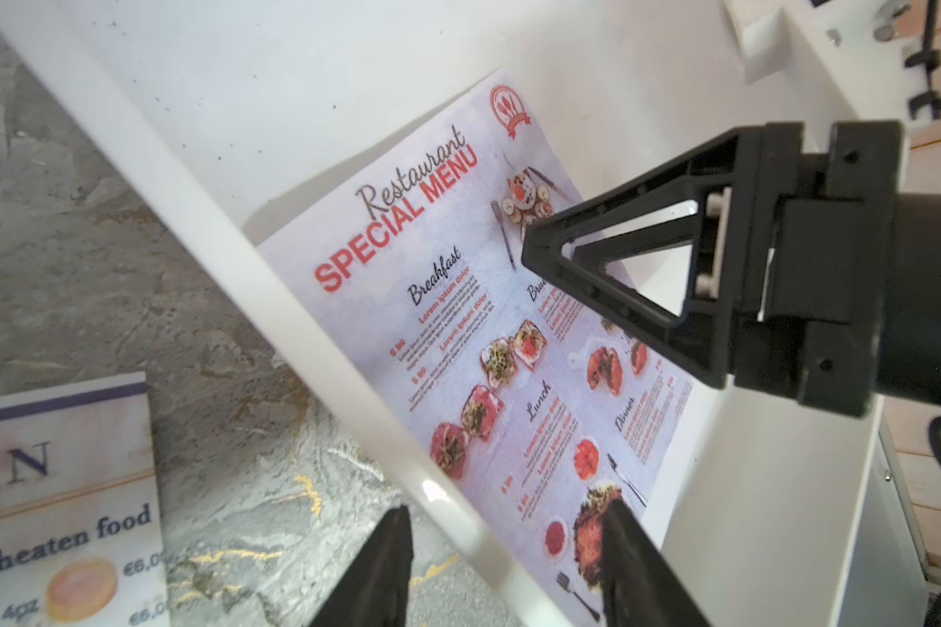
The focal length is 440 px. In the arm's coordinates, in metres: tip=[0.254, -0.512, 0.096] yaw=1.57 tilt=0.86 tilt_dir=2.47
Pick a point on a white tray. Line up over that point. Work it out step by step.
White tray: pixel (365, 4)
Going straight down, the gripper lands at: (491, 513)
Gap right in the picture ≈ -0.016 m
Gap up in the picture ≈ 0.153 m
Picture right, in the arm's axes = (cos(yaw), sin(yaw)) = (cos(1.57), sin(1.57)) = (0.001, 1.000)
Picture up, in the arm's axes = (-sin(yaw), cos(yaw)) = (-1.000, 0.001)
Move = gap right × picture right + gap up × picture up = -0.016 × (0.001, 1.000) + 0.153 × (-1.000, 0.001) = (-0.153, -0.016) m
New position = tip + move = (0.254, -0.512) + (-0.153, -0.016) = (0.101, -0.528) m
Length of the move = √((-0.153)² + (-0.016)²) = 0.154 m
Lined up to begin with (within 0.02 m)? 0.154 ≥ 0.02, so no
